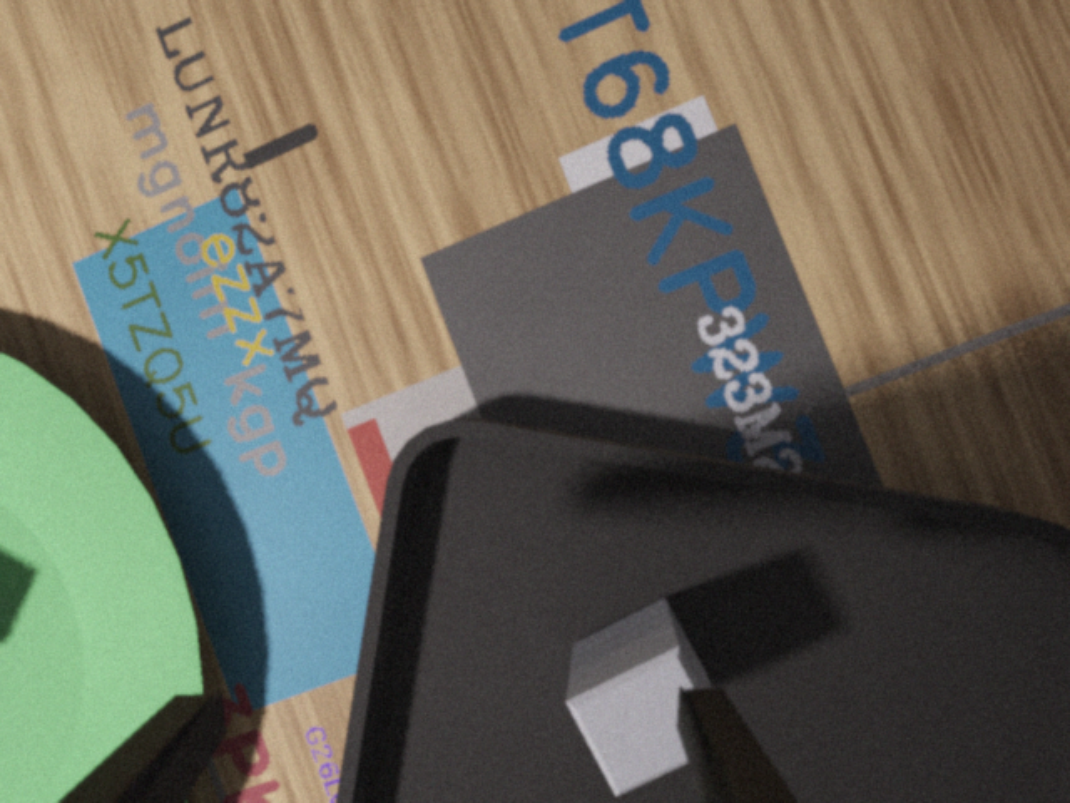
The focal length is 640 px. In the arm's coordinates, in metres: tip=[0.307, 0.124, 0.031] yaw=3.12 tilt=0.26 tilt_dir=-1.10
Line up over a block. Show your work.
Block: at (634, 695)
Going straight down, the gripper lands at: (506, 598)
Gap right in the image ≈ 0.033 m
Gap up in the image ≈ -0.008 m
Image right, in the arm's axes = (cos(yaw), sin(yaw)) = (cos(3.12), sin(3.12)) = (-1.000, 0.022)
Image up, in the arm's axes = (-sin(yaw), cos(yaw)) = (-0.022, -1.000)
Move = gap right × image right + gap up × image up = 0.033 × (-1.000, 0.022) + (-0.008) × (-0.022, -1.000) = (-0.033, 0.009) m
Goal = tip + move = (0.307, 0.124) + (-0.033, 0.009) = (0.274, 0.133) m
Length of the move = √((-0.033)² + 0.009²) = 0.034 m
Lined up before moving (within 0.02 m)? 0.034 ≥ 0.02, so no
